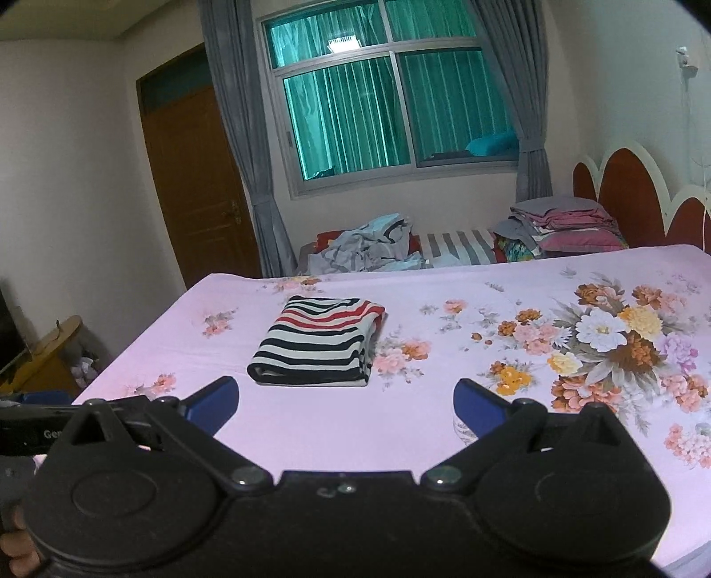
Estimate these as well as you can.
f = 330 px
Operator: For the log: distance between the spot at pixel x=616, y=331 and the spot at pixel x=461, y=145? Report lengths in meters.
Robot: Roughly 1.867m.
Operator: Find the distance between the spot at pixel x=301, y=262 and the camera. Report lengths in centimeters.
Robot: Roughly 223.9cm.
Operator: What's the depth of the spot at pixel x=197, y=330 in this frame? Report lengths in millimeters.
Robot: Roughly 806mm.
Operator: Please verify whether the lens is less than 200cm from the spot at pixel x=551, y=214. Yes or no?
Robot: Yes.
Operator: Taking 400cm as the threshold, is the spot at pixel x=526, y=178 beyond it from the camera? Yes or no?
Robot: No.
